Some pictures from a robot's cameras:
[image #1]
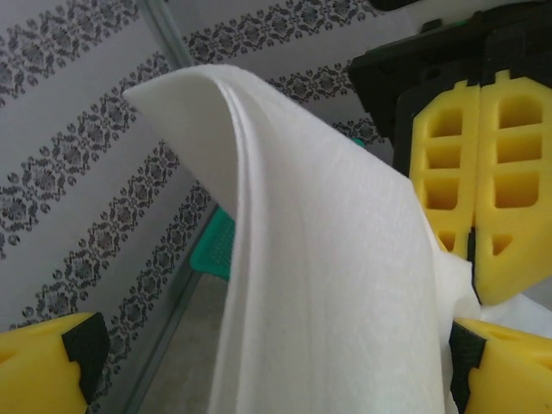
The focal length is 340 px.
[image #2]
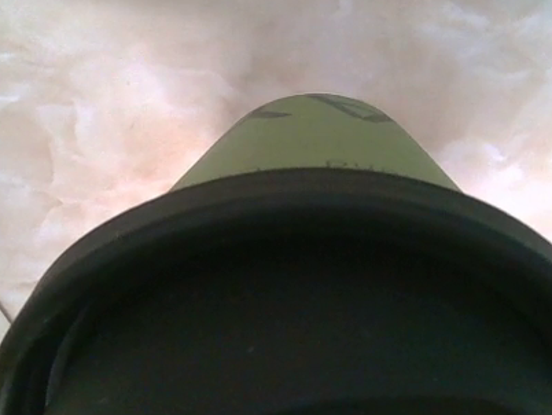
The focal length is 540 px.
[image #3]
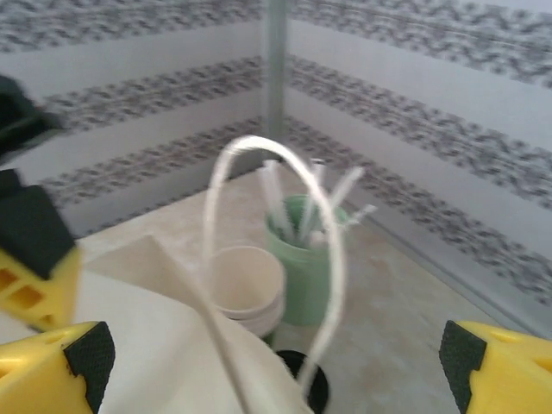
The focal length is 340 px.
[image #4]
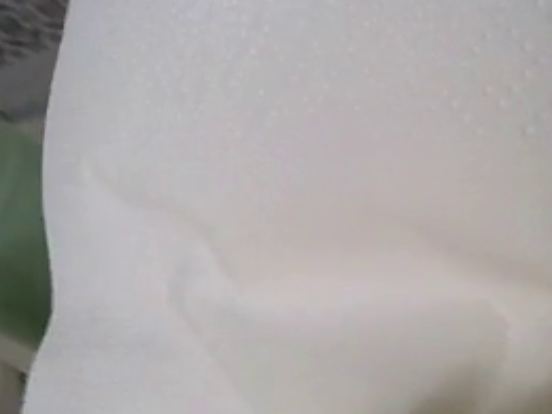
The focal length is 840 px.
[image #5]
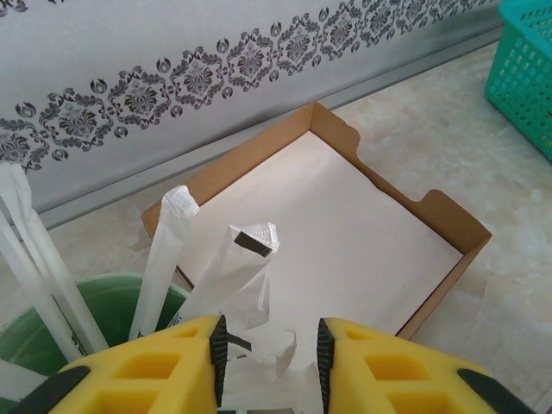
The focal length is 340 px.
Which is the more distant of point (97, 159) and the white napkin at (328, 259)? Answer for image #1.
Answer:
Point (97, 159).
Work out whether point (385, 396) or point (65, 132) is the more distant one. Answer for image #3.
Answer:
Point (65, 132).
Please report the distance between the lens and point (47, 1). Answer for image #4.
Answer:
About 28 in.
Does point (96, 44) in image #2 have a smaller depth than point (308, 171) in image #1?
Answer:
No.
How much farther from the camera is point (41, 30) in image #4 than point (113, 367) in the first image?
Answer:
8 in.
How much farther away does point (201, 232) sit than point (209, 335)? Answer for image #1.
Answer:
About 8 in.
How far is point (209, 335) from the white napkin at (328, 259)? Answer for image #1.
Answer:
About 23 in.
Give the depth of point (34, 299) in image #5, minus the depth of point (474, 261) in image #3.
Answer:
-16 in.
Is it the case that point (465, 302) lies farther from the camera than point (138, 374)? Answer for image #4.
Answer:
No.
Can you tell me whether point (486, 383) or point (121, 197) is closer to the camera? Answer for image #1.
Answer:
Point (486, 383).
